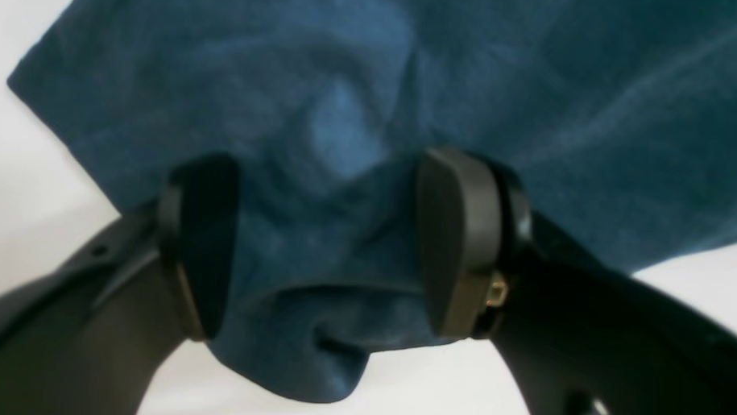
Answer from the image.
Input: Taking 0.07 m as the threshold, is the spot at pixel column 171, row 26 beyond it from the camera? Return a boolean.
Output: True
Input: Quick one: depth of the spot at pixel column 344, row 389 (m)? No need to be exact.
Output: 0.15 m
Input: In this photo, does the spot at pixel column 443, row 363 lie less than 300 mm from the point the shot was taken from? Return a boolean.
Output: True
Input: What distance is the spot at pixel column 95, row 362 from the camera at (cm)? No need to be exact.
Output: 7 cm
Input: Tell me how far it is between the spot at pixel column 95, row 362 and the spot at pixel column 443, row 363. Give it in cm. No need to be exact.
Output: 11 cm
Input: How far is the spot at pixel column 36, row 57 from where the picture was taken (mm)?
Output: 123 mm
